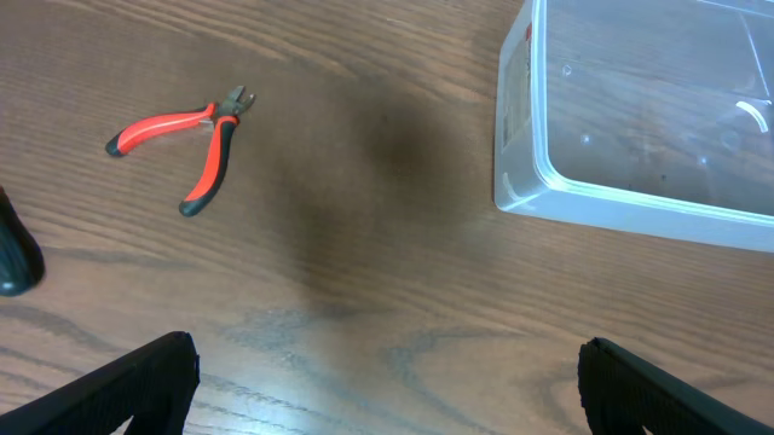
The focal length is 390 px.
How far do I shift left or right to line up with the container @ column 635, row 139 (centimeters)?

22.6 centimeters right

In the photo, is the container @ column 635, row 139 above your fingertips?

yes

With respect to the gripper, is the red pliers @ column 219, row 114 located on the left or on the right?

left

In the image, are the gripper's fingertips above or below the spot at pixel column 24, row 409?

above

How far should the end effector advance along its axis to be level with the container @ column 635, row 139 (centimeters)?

about 28.4 centimeters

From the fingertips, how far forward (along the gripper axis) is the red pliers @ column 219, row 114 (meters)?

about 0.237 meters

